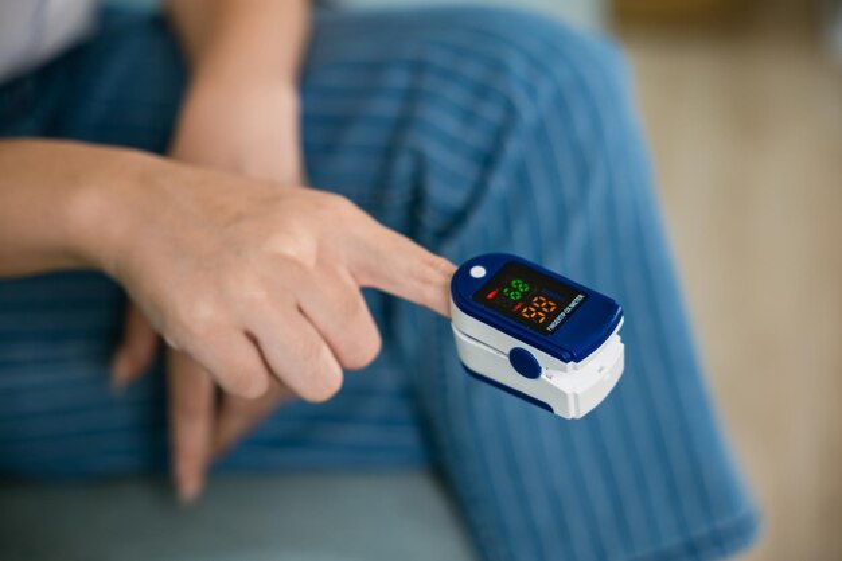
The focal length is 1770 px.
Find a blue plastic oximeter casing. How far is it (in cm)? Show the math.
Location: (536, 332)
Opposite edges: (452, 279), (615, 384)
Size in the image = √((615 - 452)² + (384 - 279)²) = 194 px
Physical size ≈ 5.2 cm
Depth = focal length × physical size / size in the image = 1770 × 5.2 / 194 = 47.4 cm
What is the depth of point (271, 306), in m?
0.500
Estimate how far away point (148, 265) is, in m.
0.515
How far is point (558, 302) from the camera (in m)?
0.476
